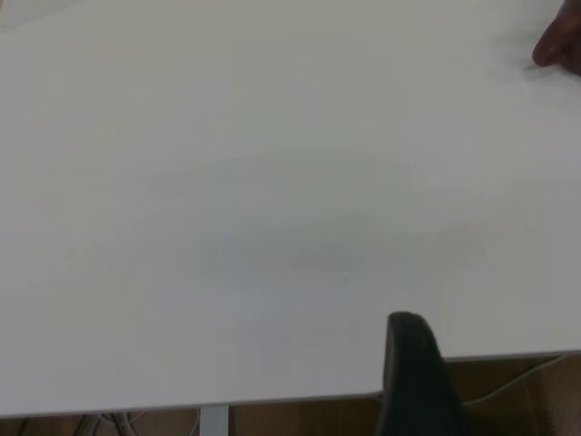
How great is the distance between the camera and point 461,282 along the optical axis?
479 mm

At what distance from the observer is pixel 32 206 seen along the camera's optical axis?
0.540 meters

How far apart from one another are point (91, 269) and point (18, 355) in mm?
92

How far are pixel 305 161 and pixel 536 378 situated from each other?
0.778 m

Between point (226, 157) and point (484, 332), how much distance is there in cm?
28.7

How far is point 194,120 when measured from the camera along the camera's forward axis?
57.2cm

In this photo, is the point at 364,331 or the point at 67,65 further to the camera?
the point at 67,65

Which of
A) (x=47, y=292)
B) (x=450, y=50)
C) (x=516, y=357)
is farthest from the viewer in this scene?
(x=450, y=50)

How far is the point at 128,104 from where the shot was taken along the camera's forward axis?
0.586 m

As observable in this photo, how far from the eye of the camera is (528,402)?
1054 mm

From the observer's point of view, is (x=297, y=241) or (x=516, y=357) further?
(x=297, y=241)

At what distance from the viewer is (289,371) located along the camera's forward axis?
1.497 feet

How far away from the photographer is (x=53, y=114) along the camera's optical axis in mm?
586

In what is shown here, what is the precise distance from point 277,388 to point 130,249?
186 mm

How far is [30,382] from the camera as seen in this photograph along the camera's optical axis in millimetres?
467

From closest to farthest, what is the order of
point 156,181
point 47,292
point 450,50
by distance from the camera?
point 47,292
point 156,181
point 450,50

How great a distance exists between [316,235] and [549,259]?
20.2cm

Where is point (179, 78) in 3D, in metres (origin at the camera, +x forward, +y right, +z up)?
(0.597, -0.125, 0.156)

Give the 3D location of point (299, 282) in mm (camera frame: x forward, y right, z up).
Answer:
(489, 2, -51)

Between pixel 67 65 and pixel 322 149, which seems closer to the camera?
pixel 322 149

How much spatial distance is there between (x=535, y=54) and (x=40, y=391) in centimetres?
54.4

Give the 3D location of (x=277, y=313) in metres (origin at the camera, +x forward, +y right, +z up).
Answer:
(0.478, -0.017, -0.077)

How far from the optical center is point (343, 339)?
465 millimetres
